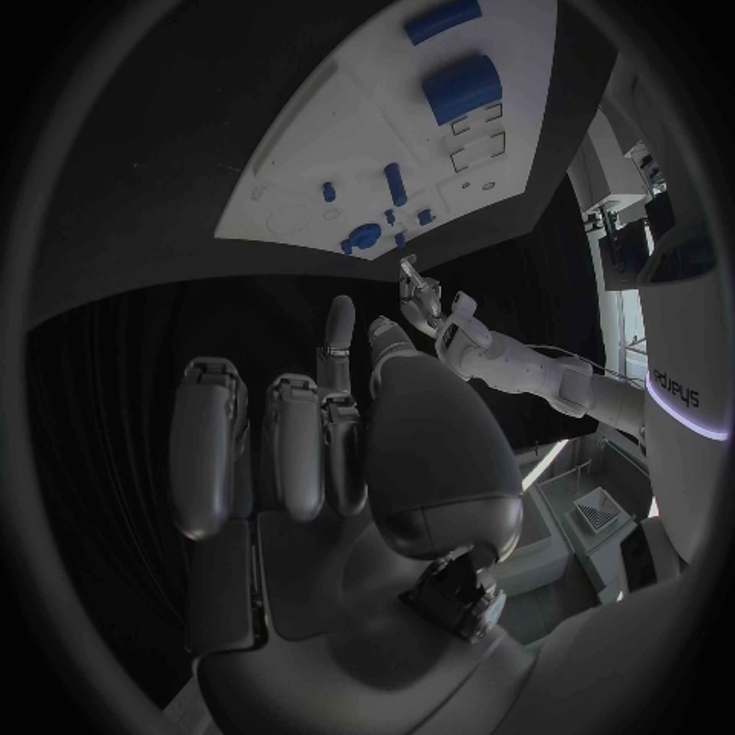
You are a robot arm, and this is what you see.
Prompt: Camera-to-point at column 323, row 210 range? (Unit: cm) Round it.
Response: 25

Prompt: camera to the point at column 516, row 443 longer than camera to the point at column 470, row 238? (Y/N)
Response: Y

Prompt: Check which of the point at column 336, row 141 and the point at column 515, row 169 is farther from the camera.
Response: point at column 515, row 169

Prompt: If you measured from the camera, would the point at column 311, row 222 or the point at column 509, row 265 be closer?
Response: point at column 311, row 222

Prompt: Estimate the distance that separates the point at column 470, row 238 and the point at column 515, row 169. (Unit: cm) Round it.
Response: 34

